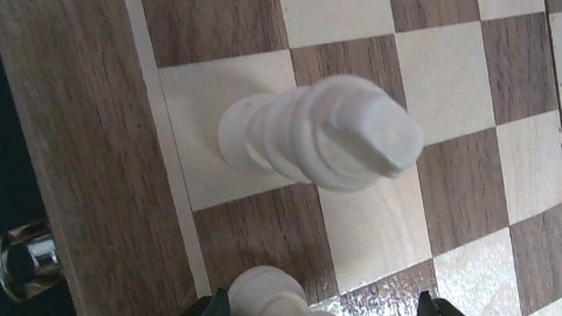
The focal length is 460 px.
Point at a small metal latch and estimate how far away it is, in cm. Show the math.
Location: (35, 235)
Edge pixels: (17, 228), (36, 294)
Size in pixels = sqrt((36 - 17)**2 + (294 - 228)**2) = 69 px
Physical size ~ 1.4 cm
Depth = focal length * physical size / size in pixels = 460 * 1.4 / 69 = 9.3 cm
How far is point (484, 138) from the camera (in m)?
0.132
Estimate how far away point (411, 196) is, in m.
0.122
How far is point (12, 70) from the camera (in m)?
0.083
